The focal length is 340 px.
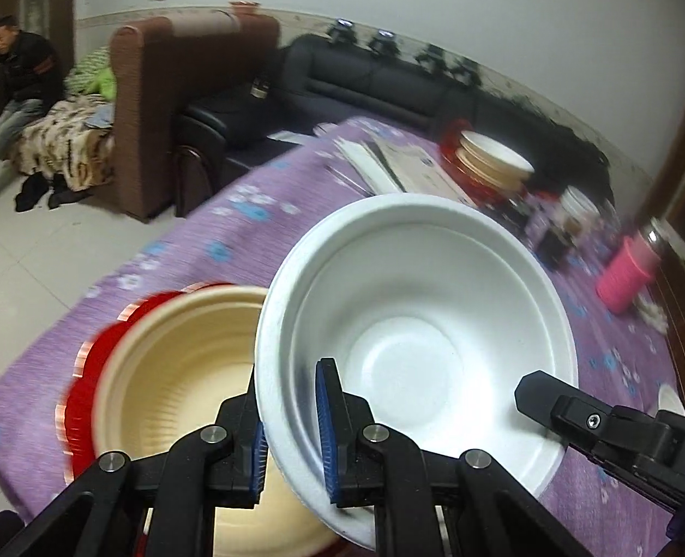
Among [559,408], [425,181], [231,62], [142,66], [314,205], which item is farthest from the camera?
[231,62]

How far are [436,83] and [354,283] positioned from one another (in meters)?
1.571

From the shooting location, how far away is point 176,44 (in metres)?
0.913

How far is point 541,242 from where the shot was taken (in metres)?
0.505

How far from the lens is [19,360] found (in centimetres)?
16.5

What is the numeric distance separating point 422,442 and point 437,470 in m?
0.064

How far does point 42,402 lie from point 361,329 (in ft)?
0.741

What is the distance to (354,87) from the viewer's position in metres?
1.392

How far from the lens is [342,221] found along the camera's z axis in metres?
0.118

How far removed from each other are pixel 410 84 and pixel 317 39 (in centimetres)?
53.2

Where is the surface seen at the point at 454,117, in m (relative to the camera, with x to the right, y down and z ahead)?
(0.534, -0.727, 1.357)

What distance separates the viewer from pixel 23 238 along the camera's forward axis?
3.485ft

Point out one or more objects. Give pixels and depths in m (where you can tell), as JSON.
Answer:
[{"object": "cream bowl", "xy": [179, 360], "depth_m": 0.167}, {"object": "pink-sleeved bottle", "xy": [628, 273]}, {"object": "red plate", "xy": [90, 388]}, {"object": "white bowl", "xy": [412, 338], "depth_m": 0.149}]

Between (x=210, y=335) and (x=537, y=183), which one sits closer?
(x=210, y=335)

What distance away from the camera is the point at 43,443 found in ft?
0.441

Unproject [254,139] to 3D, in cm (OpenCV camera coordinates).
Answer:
(-34.8, -57.6, 127.7)

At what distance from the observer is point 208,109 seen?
114.1cm

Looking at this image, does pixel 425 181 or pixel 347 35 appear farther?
pixel 347 35
